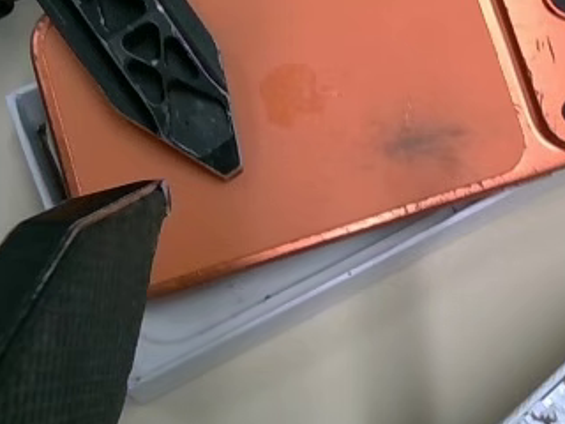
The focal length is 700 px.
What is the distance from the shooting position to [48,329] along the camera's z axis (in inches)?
2.71

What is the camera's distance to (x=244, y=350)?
0.624 ft

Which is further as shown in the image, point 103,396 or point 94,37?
point 94,37

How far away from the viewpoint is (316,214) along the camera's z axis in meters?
0.174

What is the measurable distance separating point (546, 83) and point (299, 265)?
83mm

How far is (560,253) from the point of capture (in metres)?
0.190

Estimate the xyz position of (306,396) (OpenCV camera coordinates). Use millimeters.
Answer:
(7, 48, 186)

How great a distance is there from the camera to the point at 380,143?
0.577ft

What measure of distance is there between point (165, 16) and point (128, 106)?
2.2 centimetres

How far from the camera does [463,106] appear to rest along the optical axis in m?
0.178

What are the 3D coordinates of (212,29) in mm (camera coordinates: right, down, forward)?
(-17, -45, 173)

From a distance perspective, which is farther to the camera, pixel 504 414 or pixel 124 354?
pixel 504 414

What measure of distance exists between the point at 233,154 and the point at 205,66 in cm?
2.2

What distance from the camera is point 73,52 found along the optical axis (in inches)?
6.42

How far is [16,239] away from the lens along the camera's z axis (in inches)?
2.95

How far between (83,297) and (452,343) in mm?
130

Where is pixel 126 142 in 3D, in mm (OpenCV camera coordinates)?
(-36, -17, 168)

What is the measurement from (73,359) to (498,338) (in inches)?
5.37

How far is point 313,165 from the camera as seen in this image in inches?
6.84

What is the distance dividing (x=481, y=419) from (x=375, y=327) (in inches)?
1.40
